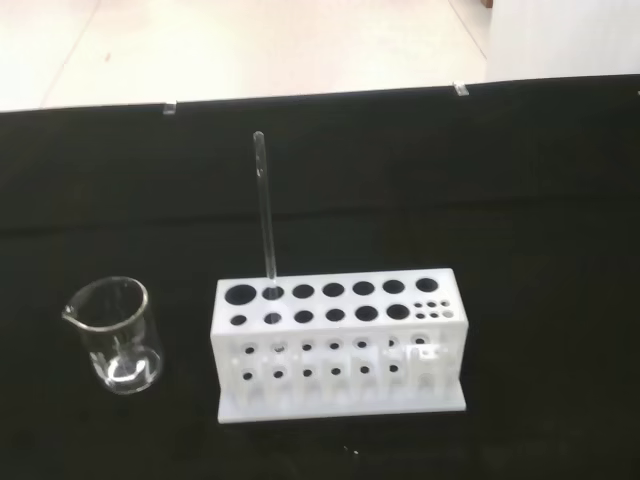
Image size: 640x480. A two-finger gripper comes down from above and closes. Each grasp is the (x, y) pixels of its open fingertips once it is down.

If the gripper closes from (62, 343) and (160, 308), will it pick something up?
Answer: Yes

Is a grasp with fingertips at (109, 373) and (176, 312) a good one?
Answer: No

